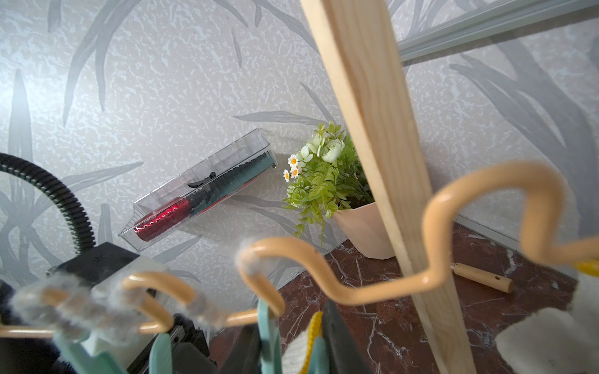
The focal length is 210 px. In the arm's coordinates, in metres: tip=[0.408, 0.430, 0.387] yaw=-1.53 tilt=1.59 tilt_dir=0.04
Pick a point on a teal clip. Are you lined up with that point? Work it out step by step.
Teal clip: at (269, 337)
Going straight down, the gripper lands at: (293, 308)
Error right in the image ≈ -0.002 m
Error up in the image ≈ -0.019 m
Image right, in the arm's axes = (cos(yaw), sin(yaw)) = (cos(-1.53), sin(-1.53)) = (0.041, -0.999)
Image up, in the arm's axes = (-sin(yaw), cos(yaw)) = (0.999, 0.041)
Move = error right * image right + error up * image up = -0.002 * (0.041, -0.999) + (-0.019) * (0.999, 0.041) = (-0.019, 0.001) m
Target = tip + move = (0.408, 0.430) + (-0.019, 0.001) = (0.389, 0.431) m
Distance to move = sqrt((-0.019)^2 + 0.001^2) = 0.019 m
Lined up (within 0.02 m)? 0.019 < 0.02, so yes
